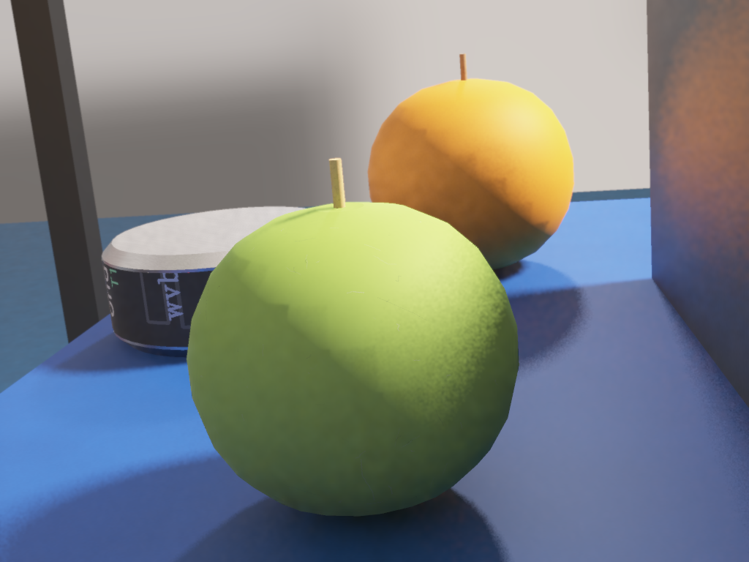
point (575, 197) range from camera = 450.0 centimeters
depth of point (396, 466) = 19.9 centimeters
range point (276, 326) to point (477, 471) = 7.2 centimeters
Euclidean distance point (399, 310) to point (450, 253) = 2.0 centimeters
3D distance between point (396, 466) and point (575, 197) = 440.5 centimeters
